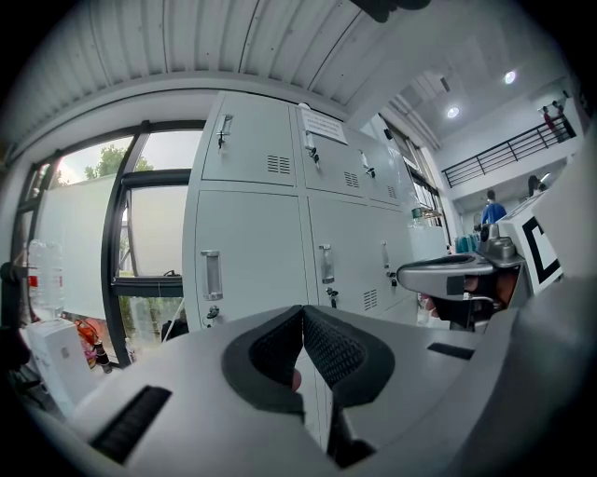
Which one is less deep in the scene, the grey locker bank at column 253, row 224 or pixel column 288, row 323?
Answer: pixel column 288, row 323
Nearer to camera: pixel column 206, row 148, or pixel column 271, row 321?
Answer: pixel column 271, row 321
As seen in the photo, which lies farther from the camera: pixel column 428, row 236 or pixel column 340, row 209?
Answer: pixel column 428, row 236
What's the distance to pixel column 244, row 321 from the camera position? Report lengths in millimetres.
Answer: 77 millimetres
Depth estimate for pixel column 262, row 131, please. Report lengths in millimetres.
Answer: 386 millimetres
What distance is there between the grey locker bank at column 253, row 224 and pixel column 288, row 323? Report lengths in millimetres.
Answer: 277 millimetres
For the log: distance between pixel column 340, row 209 and pixel column 262, row 131? Report lengths in millimetres.
Answer: 363 millimetres
